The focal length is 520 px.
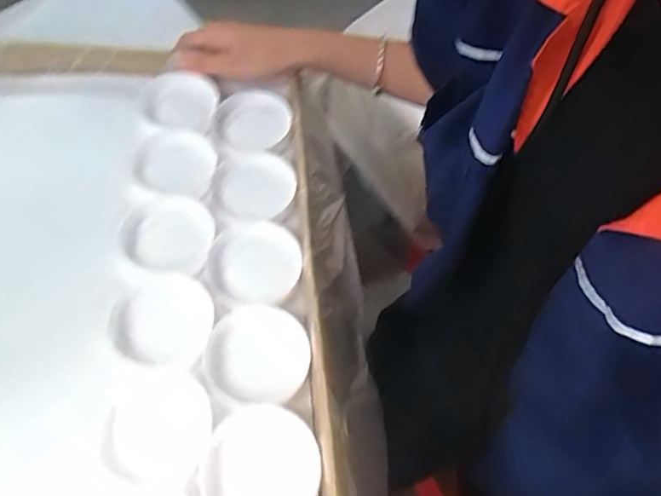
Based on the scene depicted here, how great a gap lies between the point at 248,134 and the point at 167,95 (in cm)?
10.2

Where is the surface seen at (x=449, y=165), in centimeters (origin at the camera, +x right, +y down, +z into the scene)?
(7.9, -5.4, 34.2)

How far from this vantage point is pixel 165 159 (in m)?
0.496

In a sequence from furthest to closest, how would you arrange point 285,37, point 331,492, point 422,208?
point 422,208
point 285,37
point 331,492

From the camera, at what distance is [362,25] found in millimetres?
854

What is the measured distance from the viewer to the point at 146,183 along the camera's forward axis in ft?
1.586

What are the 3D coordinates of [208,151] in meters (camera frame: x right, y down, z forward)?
(-0.125, -0.099, 0.527)

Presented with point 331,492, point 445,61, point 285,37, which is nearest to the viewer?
point 331,492

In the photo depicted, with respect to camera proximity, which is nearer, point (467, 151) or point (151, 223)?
point (467, 151)

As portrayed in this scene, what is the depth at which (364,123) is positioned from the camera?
2.766ft

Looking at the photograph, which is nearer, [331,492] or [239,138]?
[331,492]

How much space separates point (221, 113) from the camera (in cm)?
51.1

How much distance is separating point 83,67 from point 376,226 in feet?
2.493

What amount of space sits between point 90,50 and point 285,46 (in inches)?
8.18

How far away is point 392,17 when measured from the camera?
2.856 feet

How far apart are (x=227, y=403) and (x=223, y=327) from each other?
2.40 inches

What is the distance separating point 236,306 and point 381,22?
64.1 cm

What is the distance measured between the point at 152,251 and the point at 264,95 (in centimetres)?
20.2

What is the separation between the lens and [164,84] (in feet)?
1.760

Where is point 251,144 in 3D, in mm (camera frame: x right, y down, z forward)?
(-78, -102, 510)

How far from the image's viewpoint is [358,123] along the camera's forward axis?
841 mm

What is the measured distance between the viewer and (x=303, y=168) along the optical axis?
18.06 inches

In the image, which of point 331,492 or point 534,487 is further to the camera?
point 534,487
